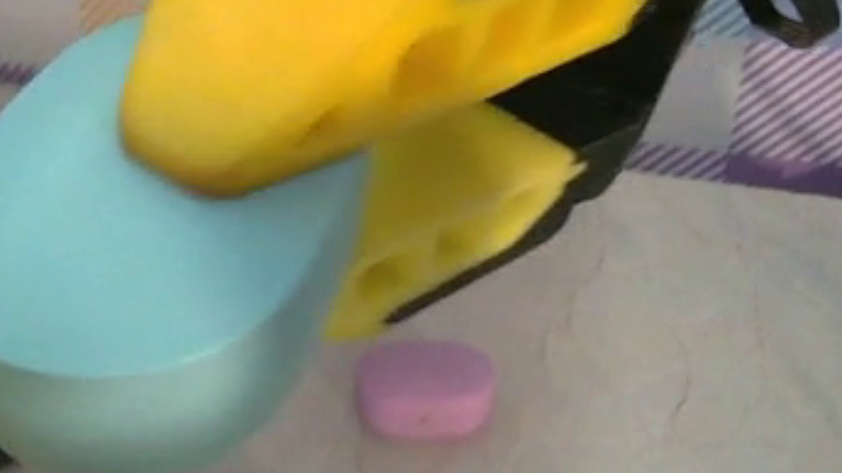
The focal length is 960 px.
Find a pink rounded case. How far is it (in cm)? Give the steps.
Location: (428, 388)
Opposite edges: (355, 391), (496, 391)
Apparent span = 496 - 355 = 141 px
True span ≈ 5.9 cm
Depth = focal length * true span / apparent span = 960 * 5.9 / 141 = 40.2 cm
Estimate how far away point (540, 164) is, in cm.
14.3
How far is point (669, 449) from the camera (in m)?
0.401
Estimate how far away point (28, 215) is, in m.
0.090
